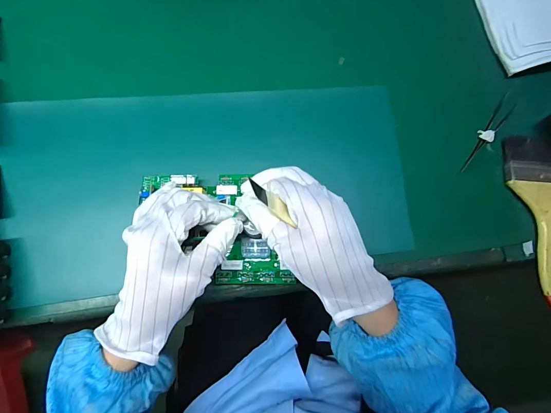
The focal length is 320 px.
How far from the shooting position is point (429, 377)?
0.266 meters

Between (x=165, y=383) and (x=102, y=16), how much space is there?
0.484 metres

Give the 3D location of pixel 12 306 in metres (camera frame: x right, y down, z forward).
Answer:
(-0.271, 0.103, 0.332)

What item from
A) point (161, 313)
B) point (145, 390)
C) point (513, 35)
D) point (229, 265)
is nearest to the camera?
point (161, 313)

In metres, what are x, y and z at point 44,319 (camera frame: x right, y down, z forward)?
(-0.243, 0.119, 0.341)

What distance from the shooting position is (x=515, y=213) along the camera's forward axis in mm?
413

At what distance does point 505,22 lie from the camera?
0.438 metres

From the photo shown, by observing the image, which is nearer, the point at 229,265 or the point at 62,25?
the point at 229,265

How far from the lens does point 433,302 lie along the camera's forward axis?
0.967 feet

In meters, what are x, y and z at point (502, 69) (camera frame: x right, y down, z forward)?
(0.313, -0.189, 0.446)

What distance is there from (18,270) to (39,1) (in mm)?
341

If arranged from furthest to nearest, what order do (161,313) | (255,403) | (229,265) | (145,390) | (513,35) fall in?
(513,35) > (255,403) > (229,265) > (145,390) > (161,313)

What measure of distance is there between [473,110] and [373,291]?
339mm

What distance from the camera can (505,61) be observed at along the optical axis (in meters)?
0.440

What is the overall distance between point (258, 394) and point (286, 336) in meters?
0.097

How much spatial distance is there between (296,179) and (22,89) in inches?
14.95

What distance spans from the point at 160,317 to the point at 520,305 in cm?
132.5

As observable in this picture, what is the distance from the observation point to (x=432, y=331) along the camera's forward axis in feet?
0.880

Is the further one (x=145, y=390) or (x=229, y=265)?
(x=229, y=265)

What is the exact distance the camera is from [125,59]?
487 millimetres

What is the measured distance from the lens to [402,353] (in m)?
0.256

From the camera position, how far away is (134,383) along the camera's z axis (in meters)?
0.263

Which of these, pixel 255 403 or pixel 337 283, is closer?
pixel 337 283
